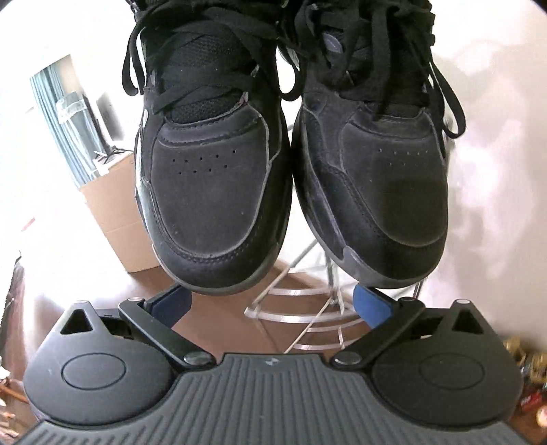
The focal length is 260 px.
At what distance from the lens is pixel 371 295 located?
4.57 inches

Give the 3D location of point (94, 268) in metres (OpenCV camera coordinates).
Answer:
(-1.579, 0.391, 1.816)

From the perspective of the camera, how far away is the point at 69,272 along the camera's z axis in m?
1.857

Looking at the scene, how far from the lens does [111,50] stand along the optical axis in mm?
1351

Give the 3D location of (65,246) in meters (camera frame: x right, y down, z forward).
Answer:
(-2.479, 0.268, 2.270)

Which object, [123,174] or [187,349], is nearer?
[187,349]

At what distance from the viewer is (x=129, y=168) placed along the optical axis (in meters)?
1.351

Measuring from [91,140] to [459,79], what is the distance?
4.026m

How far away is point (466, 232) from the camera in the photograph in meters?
0.570

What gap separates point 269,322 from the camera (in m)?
1.162

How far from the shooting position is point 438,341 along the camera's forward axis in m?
0.058

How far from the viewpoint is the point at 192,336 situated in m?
1.177

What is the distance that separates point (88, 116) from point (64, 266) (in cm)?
206.3

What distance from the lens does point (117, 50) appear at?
1.300 meters

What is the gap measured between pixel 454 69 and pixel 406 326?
1.871 ft

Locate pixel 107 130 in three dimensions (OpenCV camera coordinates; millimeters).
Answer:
(-2115, -1192, 2586)

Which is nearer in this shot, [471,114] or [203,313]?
[471,114]

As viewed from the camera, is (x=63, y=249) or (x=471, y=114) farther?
(x=63, y=249)

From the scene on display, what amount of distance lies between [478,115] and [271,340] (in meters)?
1.144

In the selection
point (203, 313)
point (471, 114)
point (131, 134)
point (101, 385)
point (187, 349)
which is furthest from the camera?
point (131, 134)

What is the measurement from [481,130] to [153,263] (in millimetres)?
1953

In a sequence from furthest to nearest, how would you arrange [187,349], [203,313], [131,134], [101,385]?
1. [131,134]
2. [203,313]
3. [187,349]
4. [101,385]

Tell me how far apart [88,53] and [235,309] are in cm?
294.2
